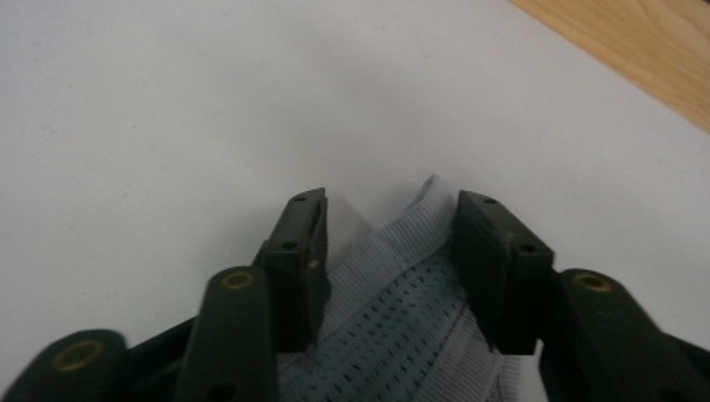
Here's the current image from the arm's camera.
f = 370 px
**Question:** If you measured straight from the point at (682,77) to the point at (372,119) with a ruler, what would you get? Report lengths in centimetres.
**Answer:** Around 15.6 cm, point to point.

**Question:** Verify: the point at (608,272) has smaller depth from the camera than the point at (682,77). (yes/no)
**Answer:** yes

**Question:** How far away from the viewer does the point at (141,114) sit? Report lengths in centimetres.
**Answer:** About 11.9 cm.

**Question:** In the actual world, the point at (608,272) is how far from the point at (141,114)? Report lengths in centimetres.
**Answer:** Somewhere around 16.1 cm.

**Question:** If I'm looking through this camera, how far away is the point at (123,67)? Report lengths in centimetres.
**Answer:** Estimated at 12.3 cm.

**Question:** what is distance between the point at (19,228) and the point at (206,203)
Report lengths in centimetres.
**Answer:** Straight line: 5.3 cm.

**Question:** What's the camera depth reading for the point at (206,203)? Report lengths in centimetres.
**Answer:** Its depth is about 11.2 cm.

